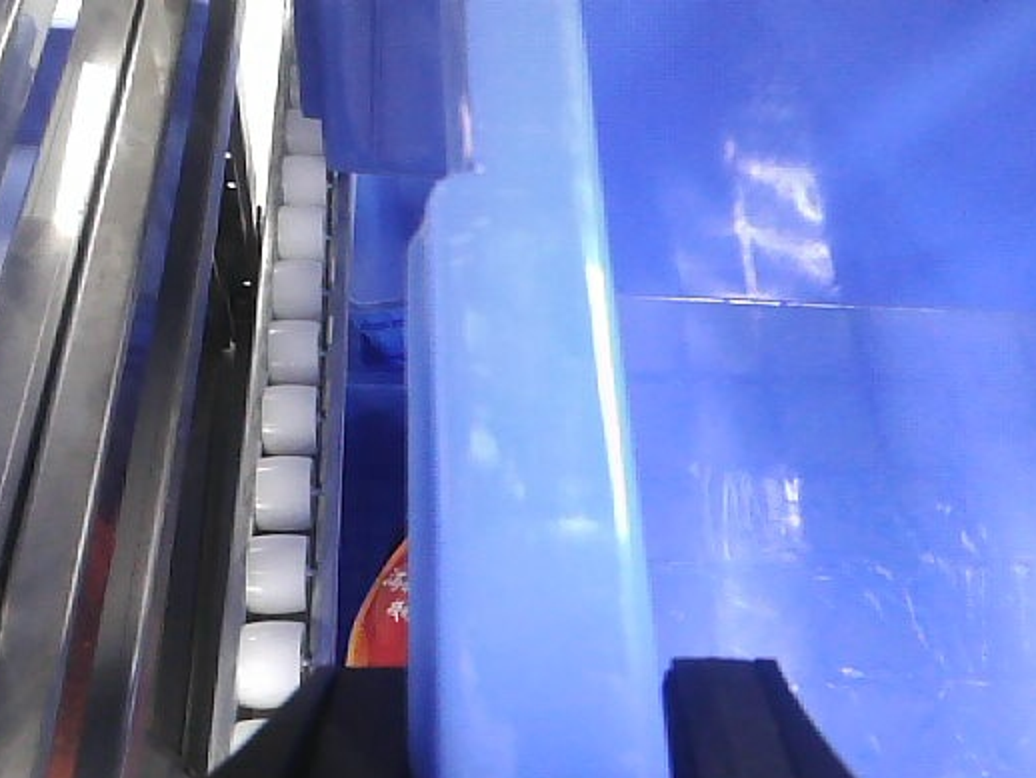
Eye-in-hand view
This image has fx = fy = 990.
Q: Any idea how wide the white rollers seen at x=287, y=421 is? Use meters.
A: about 0.022 m
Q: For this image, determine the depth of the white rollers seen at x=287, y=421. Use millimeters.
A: about 409 mm
